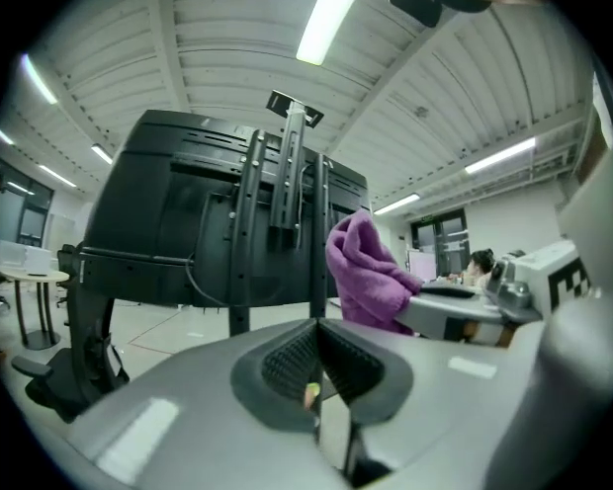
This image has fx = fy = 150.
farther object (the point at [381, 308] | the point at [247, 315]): the point at [247, 315]
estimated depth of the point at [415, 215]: 3.96 m
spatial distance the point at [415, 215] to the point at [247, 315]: 5.20 m
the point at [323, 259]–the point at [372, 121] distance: 2.03 m
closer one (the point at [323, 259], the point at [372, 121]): the point at [323, 259]
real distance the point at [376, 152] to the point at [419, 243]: 3.72 m
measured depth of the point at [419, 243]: 4.18 m
